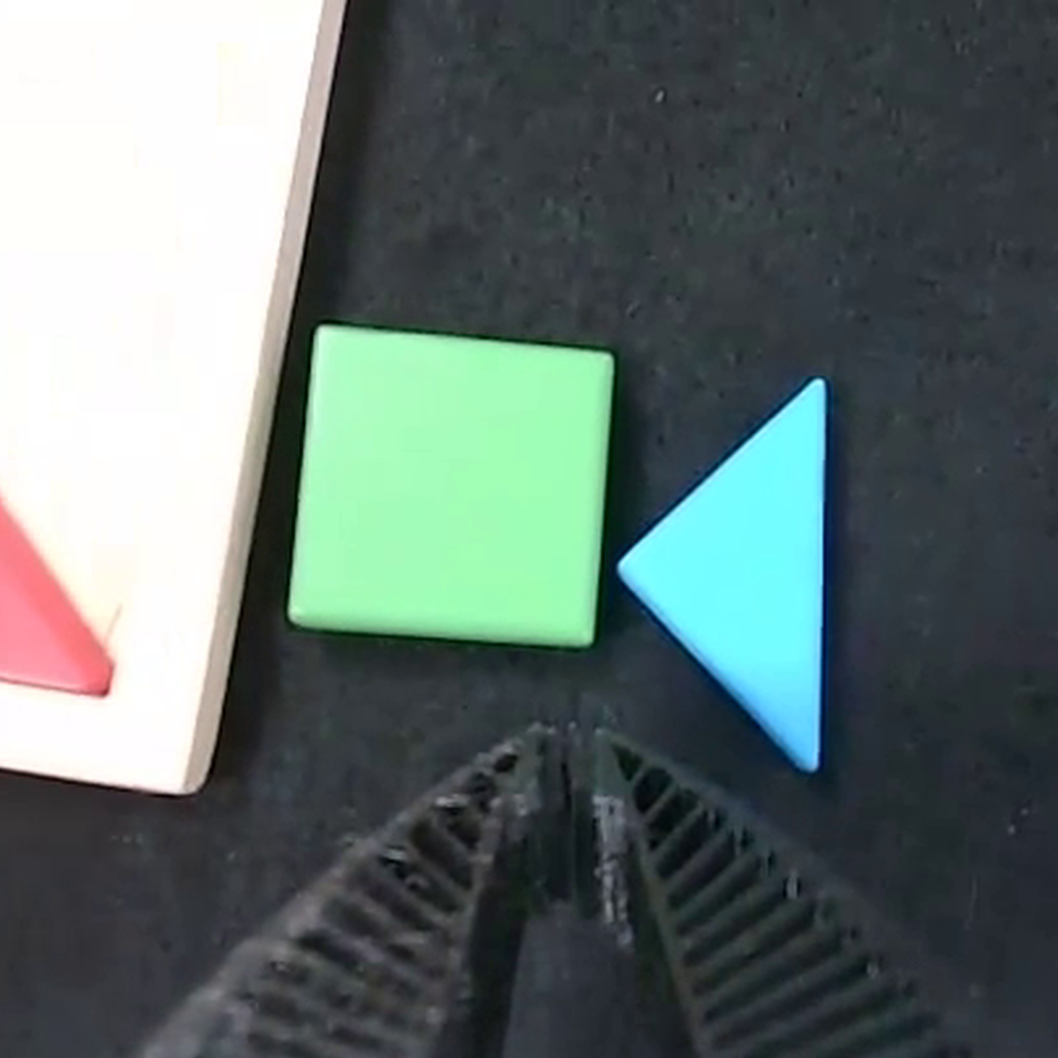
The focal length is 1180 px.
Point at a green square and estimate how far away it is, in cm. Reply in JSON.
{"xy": [455, 481], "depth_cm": 14.5}
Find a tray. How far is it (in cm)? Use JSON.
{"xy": [131, 393], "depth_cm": 15.1}
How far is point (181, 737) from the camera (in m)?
0.143
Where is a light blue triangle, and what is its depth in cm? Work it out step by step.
Position in the image: (753, 573)
Opposite edges: (617, 572), (824, 576)
Apparent size = sqrt((824 - 617)^2 + (576 - 572)^2) = 207 px
Real size ≈ 2.6 cm
Distance = focal length * real size / apparent size = 1180 * 2.6 / 207 = 14.8 cm
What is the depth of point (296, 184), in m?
0.151
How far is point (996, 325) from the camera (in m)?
0.161
